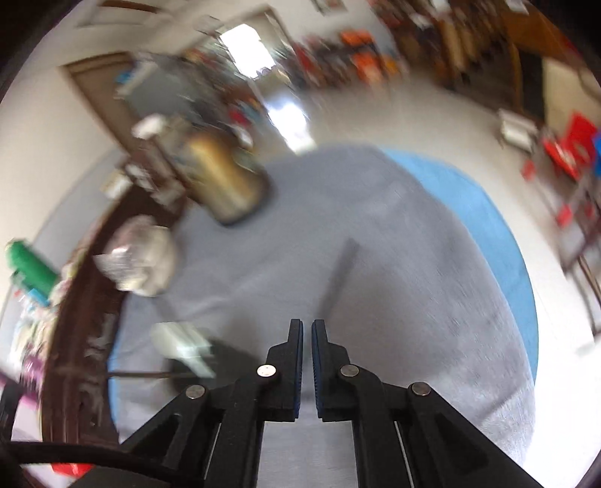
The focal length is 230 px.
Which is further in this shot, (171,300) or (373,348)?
(171,300)

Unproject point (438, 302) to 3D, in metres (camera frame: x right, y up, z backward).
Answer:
(0.154, -0.043, -0.230)

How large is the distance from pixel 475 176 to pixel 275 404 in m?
1.462

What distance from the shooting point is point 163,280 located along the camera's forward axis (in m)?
0.449

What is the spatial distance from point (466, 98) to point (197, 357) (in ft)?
9.585

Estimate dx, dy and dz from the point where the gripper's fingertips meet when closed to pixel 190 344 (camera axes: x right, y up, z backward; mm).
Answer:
(-112, -41, -68)

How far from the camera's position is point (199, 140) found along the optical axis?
34.7 centimetres

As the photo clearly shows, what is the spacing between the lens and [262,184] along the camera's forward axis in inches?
17.60

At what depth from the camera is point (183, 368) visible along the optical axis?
200 mm

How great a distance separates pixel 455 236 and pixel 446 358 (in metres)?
0.150

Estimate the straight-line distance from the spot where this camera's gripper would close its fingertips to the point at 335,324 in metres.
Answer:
0.153

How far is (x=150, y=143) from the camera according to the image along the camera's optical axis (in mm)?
1110

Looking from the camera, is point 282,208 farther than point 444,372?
Yes

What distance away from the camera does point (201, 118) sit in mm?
2106

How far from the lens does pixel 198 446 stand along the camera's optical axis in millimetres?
47

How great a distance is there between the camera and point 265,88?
348.3 centimetres

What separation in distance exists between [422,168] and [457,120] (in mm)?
1800

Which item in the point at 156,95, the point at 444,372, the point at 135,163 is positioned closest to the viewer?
the point at 444,372

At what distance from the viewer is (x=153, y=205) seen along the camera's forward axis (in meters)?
0.771

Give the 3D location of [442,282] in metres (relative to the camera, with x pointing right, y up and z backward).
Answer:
(0.164, -0.021, -0.238)

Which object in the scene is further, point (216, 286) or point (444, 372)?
point (216, 286)

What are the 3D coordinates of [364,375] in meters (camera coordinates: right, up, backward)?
(0.022, -0.040, -0.075)

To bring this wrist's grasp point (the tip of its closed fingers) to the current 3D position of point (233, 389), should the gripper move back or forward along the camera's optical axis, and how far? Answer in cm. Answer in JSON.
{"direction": "back", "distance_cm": 6.2}

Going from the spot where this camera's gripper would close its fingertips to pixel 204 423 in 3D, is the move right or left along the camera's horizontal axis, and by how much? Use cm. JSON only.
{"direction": "left", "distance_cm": 3.3}

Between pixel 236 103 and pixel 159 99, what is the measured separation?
5.771 feet

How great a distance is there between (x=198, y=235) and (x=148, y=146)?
3.886 feet

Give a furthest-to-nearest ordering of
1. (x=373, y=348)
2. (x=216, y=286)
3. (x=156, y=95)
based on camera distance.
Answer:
(x=156, y=95), (x=216, y=286), (x=373, y=348)
